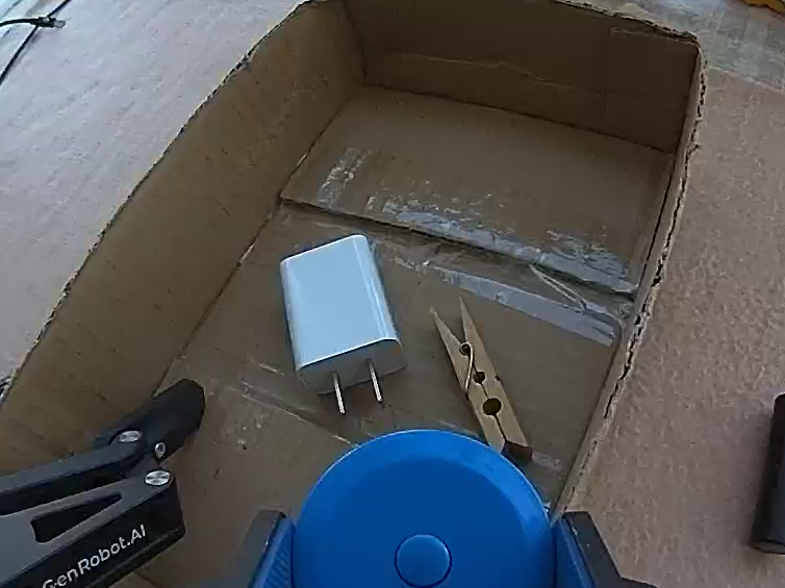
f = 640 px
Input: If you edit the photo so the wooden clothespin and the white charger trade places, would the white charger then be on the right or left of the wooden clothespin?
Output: right
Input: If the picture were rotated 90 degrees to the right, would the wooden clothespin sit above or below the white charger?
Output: below
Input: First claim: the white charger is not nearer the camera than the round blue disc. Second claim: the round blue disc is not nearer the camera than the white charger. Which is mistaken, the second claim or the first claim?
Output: the second claim
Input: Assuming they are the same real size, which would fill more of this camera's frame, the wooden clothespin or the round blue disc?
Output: the round blue disc
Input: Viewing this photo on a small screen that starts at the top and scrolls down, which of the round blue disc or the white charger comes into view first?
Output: the white charger
